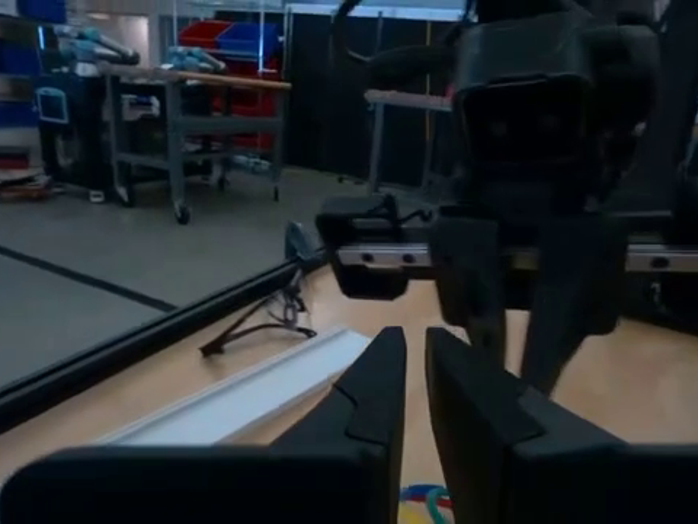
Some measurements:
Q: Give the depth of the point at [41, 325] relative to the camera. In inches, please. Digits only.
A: 75
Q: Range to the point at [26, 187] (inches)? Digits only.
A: 135
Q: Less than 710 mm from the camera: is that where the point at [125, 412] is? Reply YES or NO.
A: YES
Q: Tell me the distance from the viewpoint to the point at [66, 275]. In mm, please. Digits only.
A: 2355
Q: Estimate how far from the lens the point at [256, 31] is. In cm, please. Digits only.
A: 450
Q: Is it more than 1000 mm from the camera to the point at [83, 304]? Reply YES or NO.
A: YES
